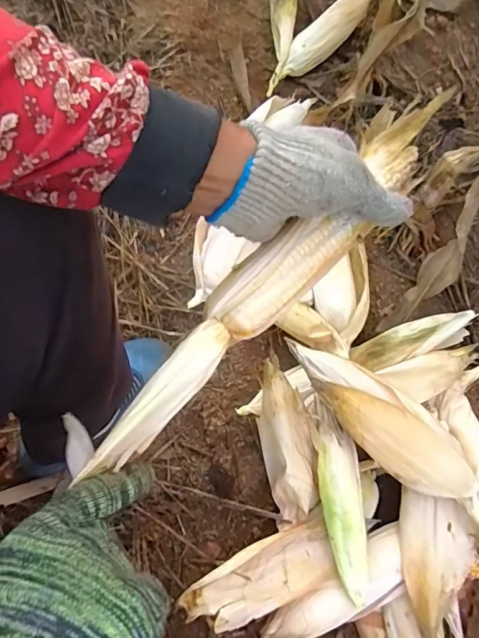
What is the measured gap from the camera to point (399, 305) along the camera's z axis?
716mm

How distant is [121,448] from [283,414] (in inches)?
11.31

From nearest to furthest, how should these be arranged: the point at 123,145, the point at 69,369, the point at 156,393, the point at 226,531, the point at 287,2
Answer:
the point at 123,145, the point at 156,393, the point at 69,369, the point at 226,531, the point at 287,2

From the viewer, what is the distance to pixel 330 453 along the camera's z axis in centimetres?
56.9

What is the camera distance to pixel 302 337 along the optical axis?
25.73 inches

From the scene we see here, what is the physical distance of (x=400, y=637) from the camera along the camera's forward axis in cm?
58.5

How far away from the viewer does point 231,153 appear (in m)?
0.257

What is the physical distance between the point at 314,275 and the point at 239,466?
41.9 centimetres

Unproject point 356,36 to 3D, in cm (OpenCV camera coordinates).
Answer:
(21.7, -52.2, 85.4)

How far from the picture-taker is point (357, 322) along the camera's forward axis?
679 mm

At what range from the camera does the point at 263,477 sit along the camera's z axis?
65.3 cm

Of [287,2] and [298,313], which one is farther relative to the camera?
[287,2]

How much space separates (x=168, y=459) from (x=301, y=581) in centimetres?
24.0

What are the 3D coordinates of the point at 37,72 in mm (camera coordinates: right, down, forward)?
(-91, -112, 209)

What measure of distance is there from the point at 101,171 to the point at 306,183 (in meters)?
0.114

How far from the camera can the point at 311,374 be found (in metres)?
0.561

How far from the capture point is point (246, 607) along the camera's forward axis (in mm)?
516

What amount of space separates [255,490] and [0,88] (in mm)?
578

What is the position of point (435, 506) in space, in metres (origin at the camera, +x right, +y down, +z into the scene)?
(0.247, 0.236, 0.582)

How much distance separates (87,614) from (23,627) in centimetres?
2.8

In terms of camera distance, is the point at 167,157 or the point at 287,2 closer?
the point at 167,157

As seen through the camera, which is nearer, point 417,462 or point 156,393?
point 156,393

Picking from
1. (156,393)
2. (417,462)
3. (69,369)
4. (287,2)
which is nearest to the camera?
(156,393)
